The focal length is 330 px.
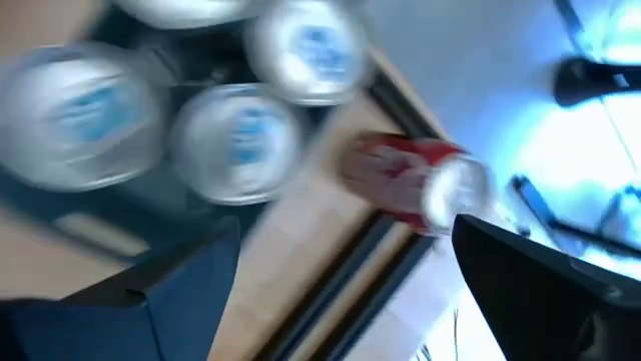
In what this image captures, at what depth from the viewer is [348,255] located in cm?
33.0

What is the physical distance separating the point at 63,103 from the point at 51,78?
1.0 cm

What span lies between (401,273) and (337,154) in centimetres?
15.0

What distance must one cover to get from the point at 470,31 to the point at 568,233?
48.11 inches

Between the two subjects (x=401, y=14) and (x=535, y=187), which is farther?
(x=535, y=187)

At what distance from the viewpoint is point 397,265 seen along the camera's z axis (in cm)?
35.1

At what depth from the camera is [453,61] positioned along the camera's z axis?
1.336m

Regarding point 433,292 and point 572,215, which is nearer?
point 433,292

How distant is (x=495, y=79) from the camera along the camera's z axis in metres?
1.433

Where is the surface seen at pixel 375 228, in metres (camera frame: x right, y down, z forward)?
(0.055, 0.048, 0.332)

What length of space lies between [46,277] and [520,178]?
6.011 ft

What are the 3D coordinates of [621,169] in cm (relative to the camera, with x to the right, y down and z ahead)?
(178.2, -6.5, 191.1)

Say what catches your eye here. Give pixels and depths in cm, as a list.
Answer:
- bin (160, 206): 26.1 cm

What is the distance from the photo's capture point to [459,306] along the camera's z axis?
16.97 inches

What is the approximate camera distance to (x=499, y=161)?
5.066 feet

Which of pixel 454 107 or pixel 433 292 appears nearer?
pixel 433 292

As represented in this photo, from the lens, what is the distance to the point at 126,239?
0.850ft

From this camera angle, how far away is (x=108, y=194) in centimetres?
24.7
